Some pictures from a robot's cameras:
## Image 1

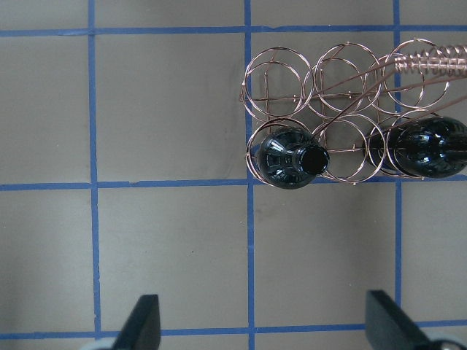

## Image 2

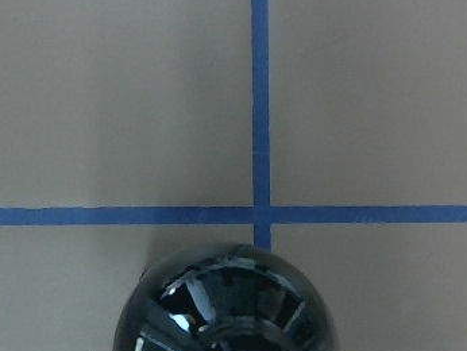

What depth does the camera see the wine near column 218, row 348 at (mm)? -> 157 mm
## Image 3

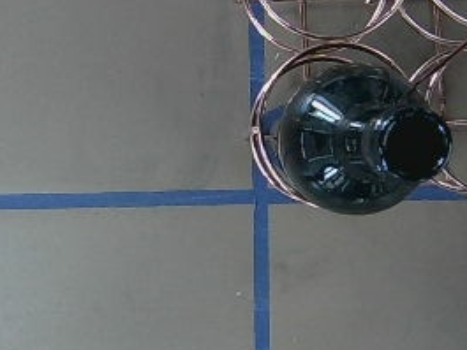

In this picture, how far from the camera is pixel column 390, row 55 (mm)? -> 534 mm
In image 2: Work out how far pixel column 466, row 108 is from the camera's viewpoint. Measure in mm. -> 379 mm
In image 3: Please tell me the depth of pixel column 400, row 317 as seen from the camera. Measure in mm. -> 540 mm
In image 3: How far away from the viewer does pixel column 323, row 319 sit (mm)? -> 539 mm
